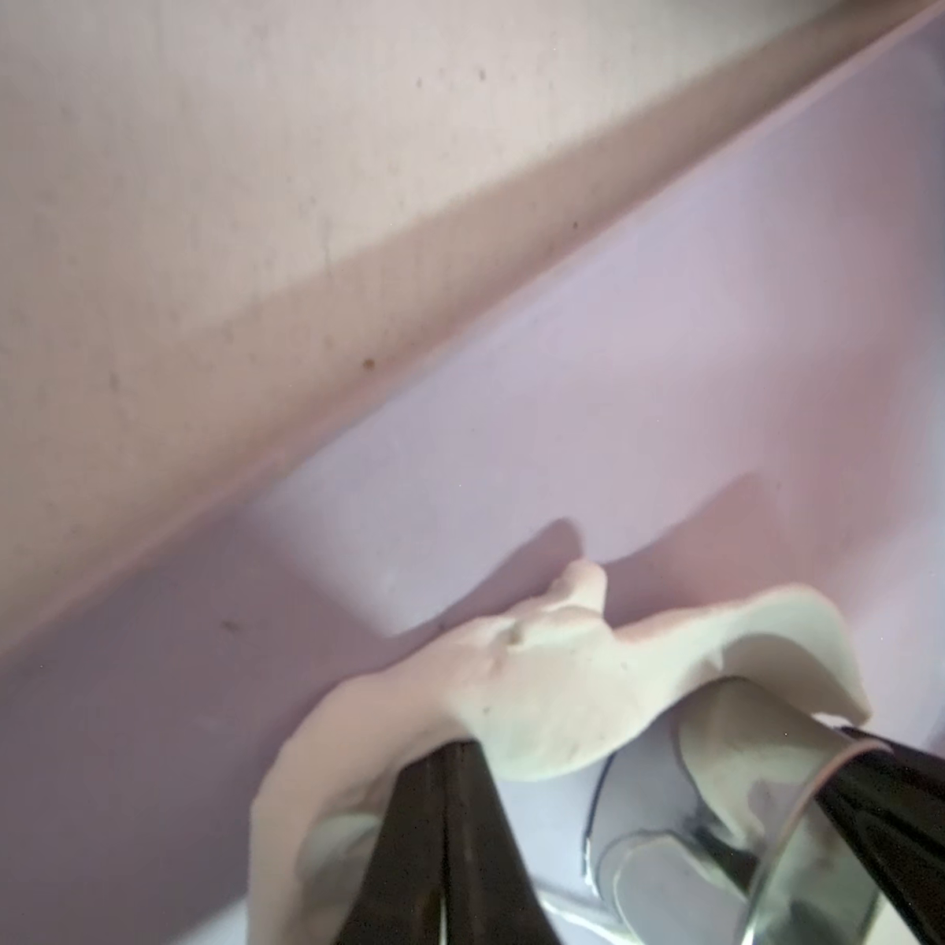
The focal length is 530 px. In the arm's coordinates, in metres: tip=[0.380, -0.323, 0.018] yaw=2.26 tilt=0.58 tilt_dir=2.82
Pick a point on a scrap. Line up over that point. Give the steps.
Scrap: pixel (540, 687)
Going straight down, the gripper lands at: (429, 753)
Error right in the image ≈ 0.019 m
Error up in the image ≈ 0.010 m
Image right, in the arm's axes = (cos(yaw), sin(yaw)) = (cos(2.26), sin(2.26)) = (-0.636, 0.772)
Image up, in the arm's axes = (-sin(yaw), cos(yaw)) = (-0.772, -0.636)
Move = error right × image right + error up × image up = 0.019 × (-0.636, 0.772) + 0.010 × (-0.772, -0.636) = (-0.020, 0.008) m
New position = tip + move = (0.380, -0.323) + (-0.020, 0.008) = (0.360, -0.315) m
Distance to move = √((-0.020)² + 0.008²) = 0.022 m
Already lined up (within 0.02 m)? 0.022 ≥ 0.02, so no
